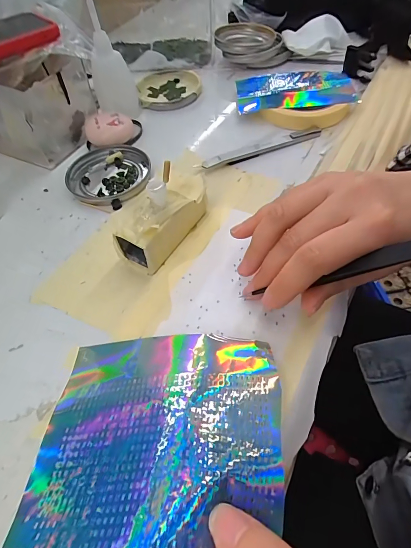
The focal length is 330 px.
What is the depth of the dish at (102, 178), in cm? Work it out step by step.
Endpoints: (64, 177), (150, 177)
Physical size ~ 8.3 cm
Apparent size = 150 - 64 = 86 px
Depth = focal length * physical size / apparent size = 330 * 8.3 / 86 = 31.8 cm
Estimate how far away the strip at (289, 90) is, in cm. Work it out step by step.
Endpoints: (236, 95), (353, 86)
Physical size ~ 13.2 cm
Apparent size = sqrt((353 - 236)**2 + (95 - 86)**2) = 117 px
Depth = focal length * physical size / apparent size = 330 * 13.2 / 117 = 37.2 cm
